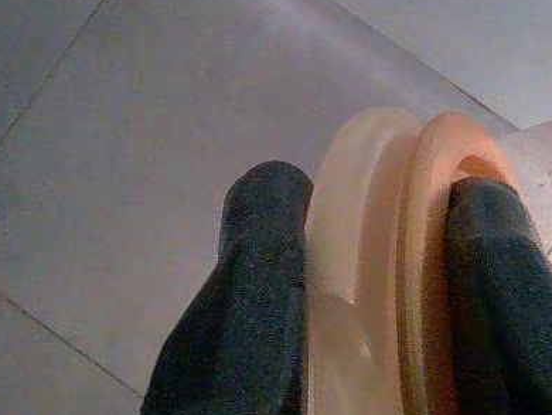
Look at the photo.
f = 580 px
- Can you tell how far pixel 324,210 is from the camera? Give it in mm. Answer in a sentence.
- The distance from the camera to pixel 324,210 is 85 mm.
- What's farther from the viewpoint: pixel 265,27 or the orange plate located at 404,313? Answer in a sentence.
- As for pixel 265,27 and the orange plate located at 404,313, the farther away is pixel 265,27.
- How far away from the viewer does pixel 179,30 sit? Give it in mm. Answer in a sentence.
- Seen from the camera, pixel 179,30 lies at a depth of 683 mm.
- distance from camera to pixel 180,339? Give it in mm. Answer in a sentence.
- The estimated depth of pixel 180,339 from the camera is 67 mm.
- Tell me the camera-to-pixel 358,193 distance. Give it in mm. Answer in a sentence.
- Pixel 358,193 lies at roughly 85 mm from the camera.
